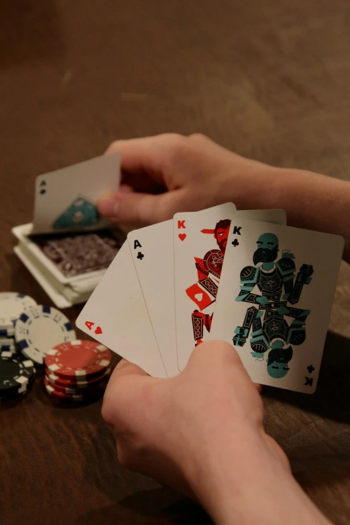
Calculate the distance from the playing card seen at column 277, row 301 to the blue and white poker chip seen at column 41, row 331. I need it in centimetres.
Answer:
~15 cm
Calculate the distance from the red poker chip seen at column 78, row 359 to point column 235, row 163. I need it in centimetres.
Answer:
~16 cm
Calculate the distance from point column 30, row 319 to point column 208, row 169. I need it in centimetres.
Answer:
~15 cm
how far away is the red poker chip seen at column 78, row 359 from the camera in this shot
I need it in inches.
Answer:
~20 in
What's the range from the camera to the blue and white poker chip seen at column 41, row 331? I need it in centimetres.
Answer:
~54 cm
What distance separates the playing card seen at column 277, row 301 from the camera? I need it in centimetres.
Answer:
~49 cm
